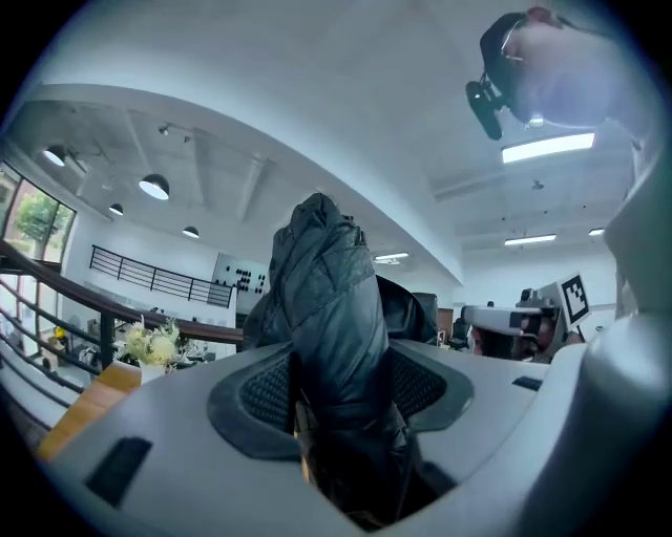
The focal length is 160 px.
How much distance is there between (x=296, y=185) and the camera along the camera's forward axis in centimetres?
354.6

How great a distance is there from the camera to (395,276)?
6152 mm

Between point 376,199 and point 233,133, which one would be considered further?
point 376,199

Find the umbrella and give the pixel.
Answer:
[334,316]

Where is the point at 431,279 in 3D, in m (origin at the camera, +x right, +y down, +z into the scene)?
(3.333, 0.523, 5.112)

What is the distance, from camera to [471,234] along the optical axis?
11.774ft

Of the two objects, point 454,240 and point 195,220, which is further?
point 195,220

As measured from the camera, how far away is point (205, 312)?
465.5 centimetres

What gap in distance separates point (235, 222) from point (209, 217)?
38.98 inches

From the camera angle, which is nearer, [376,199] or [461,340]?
[376,199]

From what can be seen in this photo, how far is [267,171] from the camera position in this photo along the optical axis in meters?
3.13

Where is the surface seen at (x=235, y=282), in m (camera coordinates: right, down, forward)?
(-4.583, 0.812, 6.441)

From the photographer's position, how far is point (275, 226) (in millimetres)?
5761

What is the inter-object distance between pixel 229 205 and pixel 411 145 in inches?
205.88

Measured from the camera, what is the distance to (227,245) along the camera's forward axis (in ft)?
17.28

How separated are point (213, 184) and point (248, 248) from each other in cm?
290.2

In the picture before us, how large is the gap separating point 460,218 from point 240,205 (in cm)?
626.6

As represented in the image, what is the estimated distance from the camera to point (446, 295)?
4612mm
